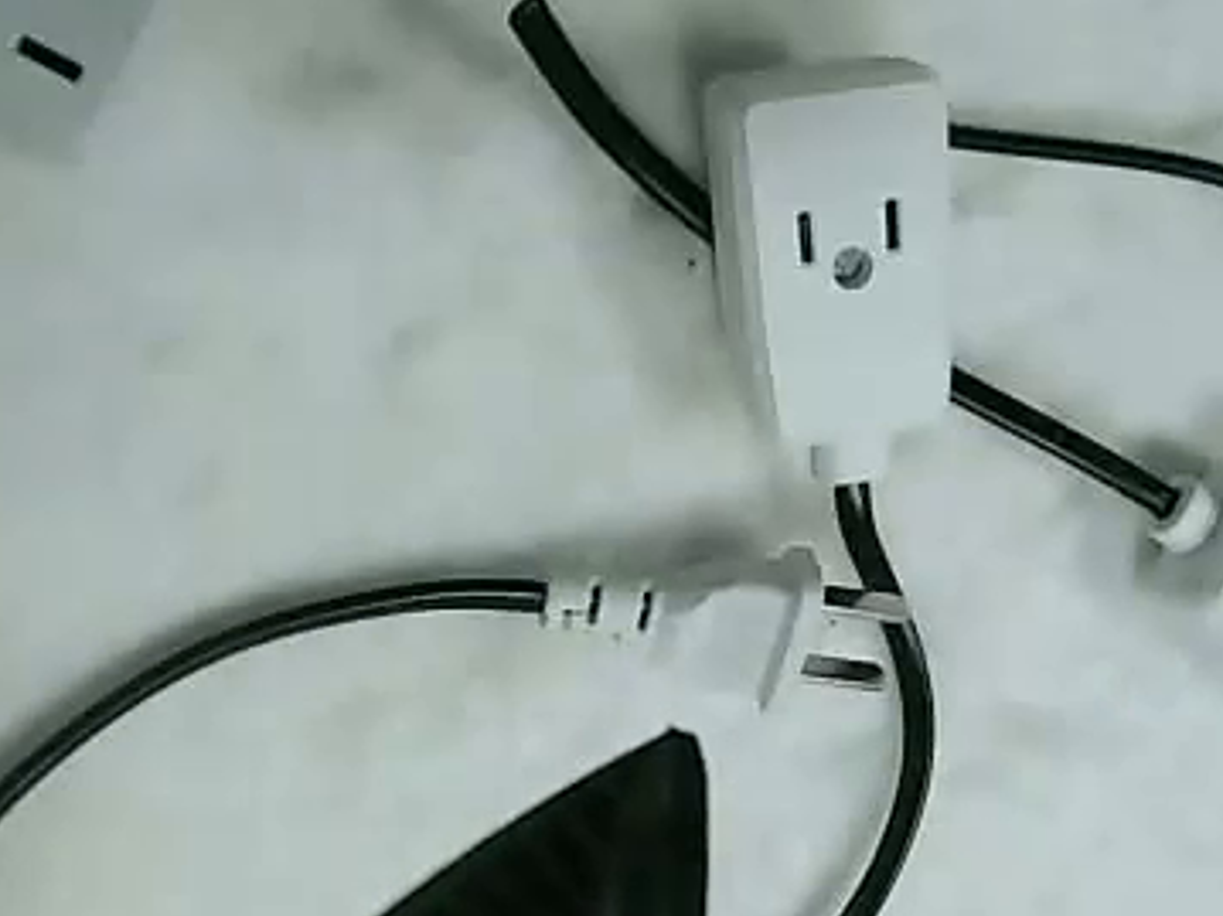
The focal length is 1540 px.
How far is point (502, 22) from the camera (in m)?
0.206
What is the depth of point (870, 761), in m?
0.245
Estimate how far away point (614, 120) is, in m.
0.205
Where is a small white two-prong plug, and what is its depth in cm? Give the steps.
Location: (730, 628)
Opposite edges: (720, 568), (738, 696)
Size in the image = √((738 - 720)² + (696 - 568)²) = 129 px
True size ≈ 1.9 cm
Distance = focal length × true size / size in the image = 1540 × 1.9 / 129 = 22.7 cm
